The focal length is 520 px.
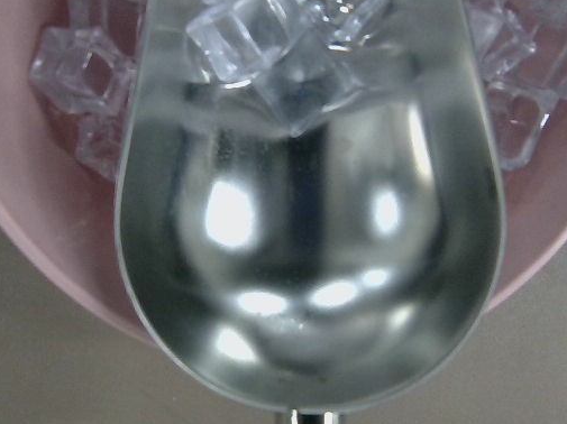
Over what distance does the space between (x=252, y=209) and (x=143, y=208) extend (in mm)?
33

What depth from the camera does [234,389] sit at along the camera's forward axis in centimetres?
13.1

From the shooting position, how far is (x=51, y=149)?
0.16m

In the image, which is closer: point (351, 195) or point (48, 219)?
point (48, 219)

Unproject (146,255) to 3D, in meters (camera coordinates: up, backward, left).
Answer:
(-0.012, -0.144, 0.039)

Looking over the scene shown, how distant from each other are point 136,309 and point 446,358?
0.08 meters

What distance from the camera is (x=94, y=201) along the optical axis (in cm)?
16.3

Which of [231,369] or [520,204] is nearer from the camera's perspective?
[231,369]

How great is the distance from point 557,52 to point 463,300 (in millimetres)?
89

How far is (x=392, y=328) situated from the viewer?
5.93 inches

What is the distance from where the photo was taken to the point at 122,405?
0.785ft

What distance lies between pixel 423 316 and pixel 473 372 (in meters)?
0.15

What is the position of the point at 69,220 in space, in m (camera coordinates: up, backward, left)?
(-0.002, -0.149, 0.063)

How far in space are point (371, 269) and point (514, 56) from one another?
0.09 metres

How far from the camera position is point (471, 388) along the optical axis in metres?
0.28

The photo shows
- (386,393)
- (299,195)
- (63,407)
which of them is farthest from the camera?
(63,407)

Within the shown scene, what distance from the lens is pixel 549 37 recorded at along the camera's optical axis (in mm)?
174

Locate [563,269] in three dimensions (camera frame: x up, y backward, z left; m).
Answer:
(-0.031, -0.278, -0.147)

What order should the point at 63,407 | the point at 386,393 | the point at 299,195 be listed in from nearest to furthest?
the point at 386,393 → the point at 299,195 → the point at 63,407

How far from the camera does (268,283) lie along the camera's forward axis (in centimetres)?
15.4

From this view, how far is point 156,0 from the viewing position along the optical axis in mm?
159

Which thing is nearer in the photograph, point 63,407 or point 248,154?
point 248,154

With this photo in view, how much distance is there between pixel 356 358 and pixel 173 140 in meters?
0.09
